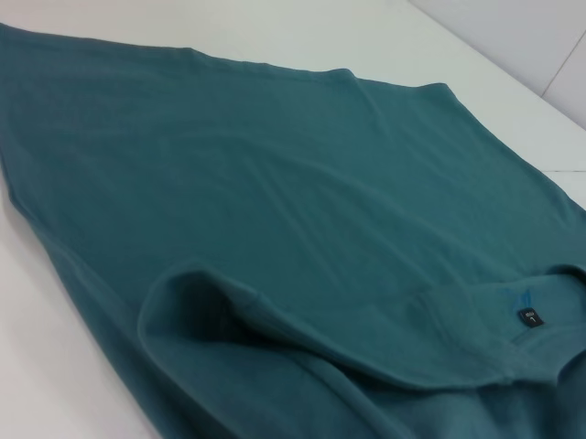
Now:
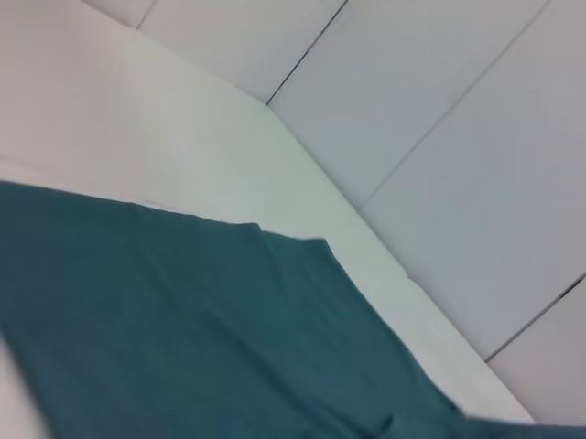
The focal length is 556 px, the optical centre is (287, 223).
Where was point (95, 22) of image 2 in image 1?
out of view
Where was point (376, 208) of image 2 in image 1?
[570, 87]
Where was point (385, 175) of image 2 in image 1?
[575, 39]
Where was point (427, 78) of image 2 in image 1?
out of view
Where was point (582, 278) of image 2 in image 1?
out of view
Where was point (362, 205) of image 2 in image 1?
[547, 87]
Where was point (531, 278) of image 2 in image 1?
out of view
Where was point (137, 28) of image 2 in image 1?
out of view
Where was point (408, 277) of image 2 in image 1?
out of view
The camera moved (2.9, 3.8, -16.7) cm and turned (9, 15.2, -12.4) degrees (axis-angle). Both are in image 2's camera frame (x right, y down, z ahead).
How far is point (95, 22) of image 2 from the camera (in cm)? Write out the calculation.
Same point in image 1: out of view, so can't triangulate
Depth by eye ≈ 94.6 cm
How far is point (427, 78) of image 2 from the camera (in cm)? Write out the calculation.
Same point in image 1: out of view, so can't triangulate
Depth by eye ≈ 113.8 cm
